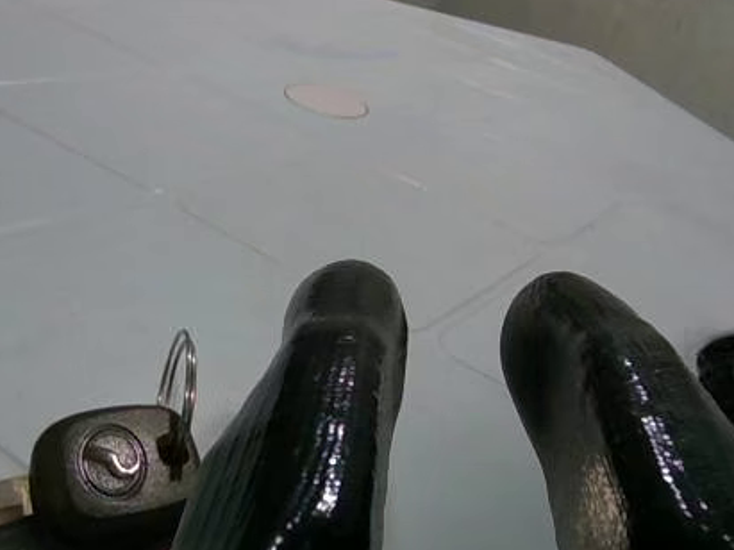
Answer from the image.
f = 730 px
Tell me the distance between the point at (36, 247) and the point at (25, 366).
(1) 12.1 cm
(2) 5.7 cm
(2) 5.7 cm
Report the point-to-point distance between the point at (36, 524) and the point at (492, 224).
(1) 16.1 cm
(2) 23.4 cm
(2) 23.4 cm
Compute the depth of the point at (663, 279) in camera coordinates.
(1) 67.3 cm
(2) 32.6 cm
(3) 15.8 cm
(2) 32.6 cm
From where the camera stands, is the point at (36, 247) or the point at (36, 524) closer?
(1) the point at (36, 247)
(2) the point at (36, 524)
(2) the point at (36, 524)
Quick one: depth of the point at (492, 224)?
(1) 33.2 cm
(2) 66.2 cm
(1) 33.2 cm
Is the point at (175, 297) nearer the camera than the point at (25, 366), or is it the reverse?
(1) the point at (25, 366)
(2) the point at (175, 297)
(1) the point at (25, 366)
